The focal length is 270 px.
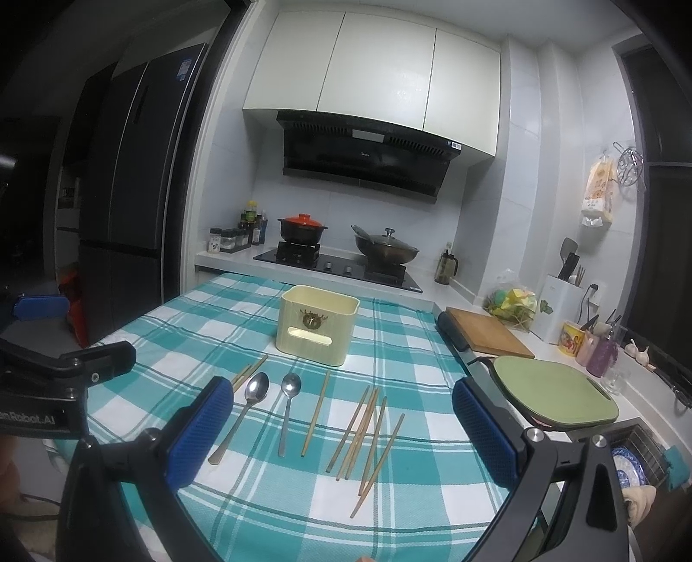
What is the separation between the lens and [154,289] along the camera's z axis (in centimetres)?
101.7

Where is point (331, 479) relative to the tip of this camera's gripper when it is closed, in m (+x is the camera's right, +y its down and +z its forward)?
(-0.014, 0.199, 0.161)

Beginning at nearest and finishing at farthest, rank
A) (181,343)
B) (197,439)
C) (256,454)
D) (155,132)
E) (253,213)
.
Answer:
(197,439) → (256,454) → (181,343) → (155,132) → (253,213)

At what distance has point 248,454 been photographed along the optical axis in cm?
29.9

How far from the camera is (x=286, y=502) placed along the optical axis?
0.786ft

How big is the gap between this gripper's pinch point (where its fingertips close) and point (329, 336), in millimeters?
417

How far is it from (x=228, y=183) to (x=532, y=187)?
1.458 meters

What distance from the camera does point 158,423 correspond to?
28.9cm

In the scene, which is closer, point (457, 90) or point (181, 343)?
point (181, 343)

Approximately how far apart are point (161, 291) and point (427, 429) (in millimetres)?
1179

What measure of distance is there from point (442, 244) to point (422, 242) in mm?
126

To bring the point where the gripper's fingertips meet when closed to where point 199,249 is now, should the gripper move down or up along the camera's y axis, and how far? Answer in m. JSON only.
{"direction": "up", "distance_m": 0.256}

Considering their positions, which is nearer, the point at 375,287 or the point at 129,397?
the point at 129,397

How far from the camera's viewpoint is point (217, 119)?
2.758ft

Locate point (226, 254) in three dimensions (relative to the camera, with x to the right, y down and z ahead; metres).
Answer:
(-0.515, -0.199, 1.108)

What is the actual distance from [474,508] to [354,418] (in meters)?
0.252

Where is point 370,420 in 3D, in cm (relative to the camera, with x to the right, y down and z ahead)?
(4.9, 20.7, 41.9)

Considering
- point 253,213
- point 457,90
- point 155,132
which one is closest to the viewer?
point 155,132

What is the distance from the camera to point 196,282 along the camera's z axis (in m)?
1.064

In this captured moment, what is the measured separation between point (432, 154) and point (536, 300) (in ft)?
2.800

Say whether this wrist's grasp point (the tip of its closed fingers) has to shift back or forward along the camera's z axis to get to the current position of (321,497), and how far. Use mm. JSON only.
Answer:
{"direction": "forward", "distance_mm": 129}

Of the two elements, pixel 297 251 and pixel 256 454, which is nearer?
pixel 256 454

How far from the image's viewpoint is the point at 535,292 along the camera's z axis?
0.891 metres

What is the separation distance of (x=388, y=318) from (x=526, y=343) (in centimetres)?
51.0

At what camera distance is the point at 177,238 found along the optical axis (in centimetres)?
93.4

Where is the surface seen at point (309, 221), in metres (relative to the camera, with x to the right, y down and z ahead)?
(-0.158, -0.380, 1.252)

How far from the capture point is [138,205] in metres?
0.917
